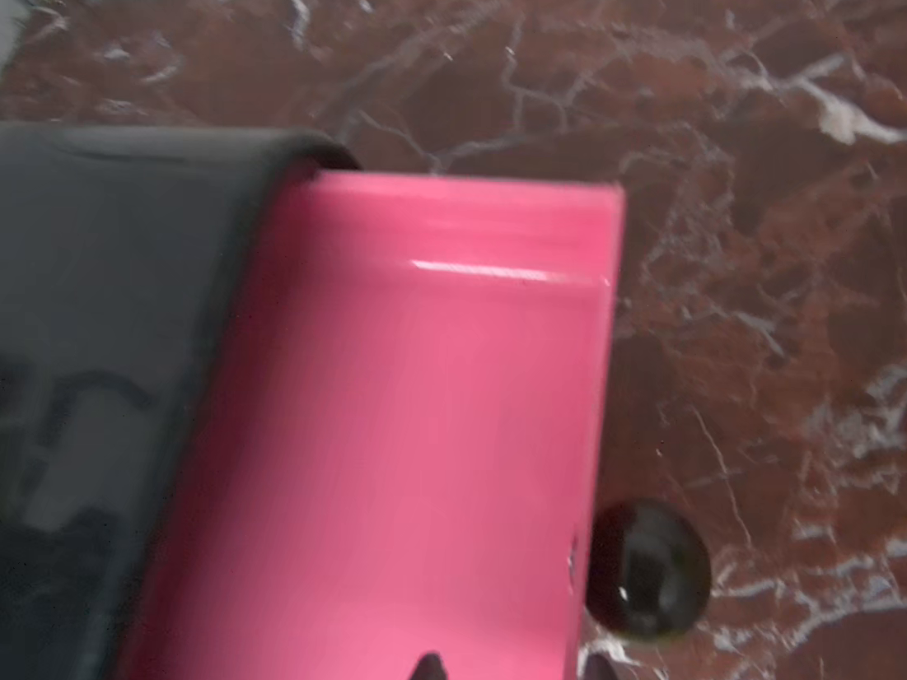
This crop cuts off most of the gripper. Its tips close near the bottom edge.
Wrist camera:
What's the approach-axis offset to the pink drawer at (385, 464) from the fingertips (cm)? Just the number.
7.1

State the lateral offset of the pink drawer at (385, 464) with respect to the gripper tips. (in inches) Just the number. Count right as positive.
-1.5

